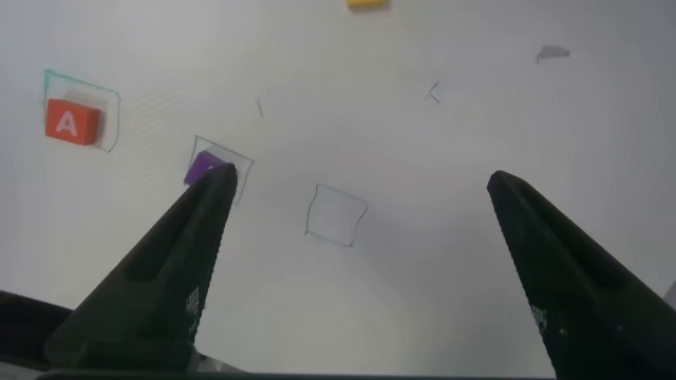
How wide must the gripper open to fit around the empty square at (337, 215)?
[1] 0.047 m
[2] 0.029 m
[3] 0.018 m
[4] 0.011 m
1

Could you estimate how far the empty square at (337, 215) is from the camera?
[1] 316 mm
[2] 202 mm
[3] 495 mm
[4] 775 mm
1

